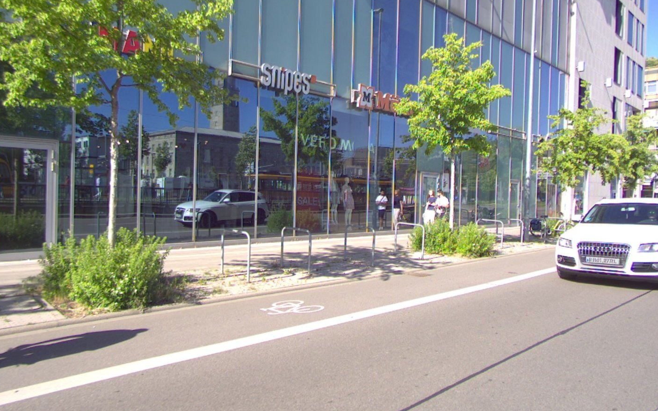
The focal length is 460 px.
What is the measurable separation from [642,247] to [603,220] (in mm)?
1530

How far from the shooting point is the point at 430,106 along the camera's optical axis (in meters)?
13.8

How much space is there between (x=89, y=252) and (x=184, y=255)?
4.05 metres

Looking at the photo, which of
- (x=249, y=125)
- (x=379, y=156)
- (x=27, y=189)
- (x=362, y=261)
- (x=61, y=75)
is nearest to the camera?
(x=61, y=75)

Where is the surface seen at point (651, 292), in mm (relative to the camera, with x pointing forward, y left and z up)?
(8286, -5281, -1385)

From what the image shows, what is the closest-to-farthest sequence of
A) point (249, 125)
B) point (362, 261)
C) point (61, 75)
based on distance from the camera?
point (61, 75)
point (362, 261)
point (249, 125)

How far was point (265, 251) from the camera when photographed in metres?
11.5

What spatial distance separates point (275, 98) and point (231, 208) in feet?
18.0

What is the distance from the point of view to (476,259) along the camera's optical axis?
12.6m

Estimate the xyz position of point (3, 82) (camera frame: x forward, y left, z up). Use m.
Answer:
(5.68, 4.27, 1.55)

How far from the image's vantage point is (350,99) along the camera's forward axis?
16055 mm

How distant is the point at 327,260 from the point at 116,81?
236 inches

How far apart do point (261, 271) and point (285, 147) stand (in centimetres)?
996

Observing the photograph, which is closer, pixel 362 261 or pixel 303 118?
pixel 362 261

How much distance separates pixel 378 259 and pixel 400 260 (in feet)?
1.77

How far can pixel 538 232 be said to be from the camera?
20044 millimetres

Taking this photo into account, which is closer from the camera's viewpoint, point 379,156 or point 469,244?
point 469,244

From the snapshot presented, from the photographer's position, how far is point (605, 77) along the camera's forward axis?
113ft

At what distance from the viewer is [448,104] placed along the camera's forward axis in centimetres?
1383

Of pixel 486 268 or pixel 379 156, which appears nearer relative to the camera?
pixel 486 268

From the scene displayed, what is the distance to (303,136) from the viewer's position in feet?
57.8

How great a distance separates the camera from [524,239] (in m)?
17.8

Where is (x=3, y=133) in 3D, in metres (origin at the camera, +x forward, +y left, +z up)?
(8.50, 6.40, 1.36)
